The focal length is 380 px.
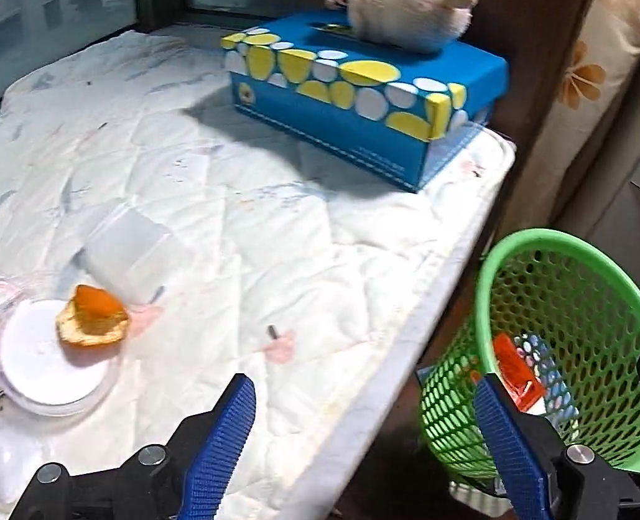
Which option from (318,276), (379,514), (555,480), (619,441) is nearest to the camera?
(555,480)

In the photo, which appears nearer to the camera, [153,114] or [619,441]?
[619,441]

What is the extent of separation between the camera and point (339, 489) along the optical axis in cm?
17.1

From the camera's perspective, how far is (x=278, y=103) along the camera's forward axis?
325 mm

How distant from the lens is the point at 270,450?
174 mm

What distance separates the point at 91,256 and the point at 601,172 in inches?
34.17

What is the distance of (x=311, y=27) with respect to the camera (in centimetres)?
32.6

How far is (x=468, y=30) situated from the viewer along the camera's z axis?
1.045 feet

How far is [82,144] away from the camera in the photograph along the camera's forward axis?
1.169ft

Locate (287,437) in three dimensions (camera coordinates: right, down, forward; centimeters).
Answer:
(-1.8, 9.0, 18.0)

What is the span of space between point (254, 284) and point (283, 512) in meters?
0.137

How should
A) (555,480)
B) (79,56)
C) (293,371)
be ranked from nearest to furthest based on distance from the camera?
(555,480), (293,371), (79,56)

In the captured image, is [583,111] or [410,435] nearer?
[583,111]

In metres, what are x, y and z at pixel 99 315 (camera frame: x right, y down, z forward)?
(-0.129, 0.030, 0.194)

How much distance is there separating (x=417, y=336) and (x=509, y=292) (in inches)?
10.02

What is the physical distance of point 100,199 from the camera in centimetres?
29.7

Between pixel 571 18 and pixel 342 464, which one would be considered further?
pixel 571 18

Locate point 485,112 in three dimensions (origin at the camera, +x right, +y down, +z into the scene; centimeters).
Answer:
(15.8, -14.7, 33.1)

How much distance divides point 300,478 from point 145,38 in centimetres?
69.7

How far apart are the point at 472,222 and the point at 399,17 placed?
17.4 cm

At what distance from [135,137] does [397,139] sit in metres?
0.270

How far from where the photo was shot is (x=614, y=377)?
347 millimetres

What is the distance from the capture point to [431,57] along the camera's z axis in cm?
27.7
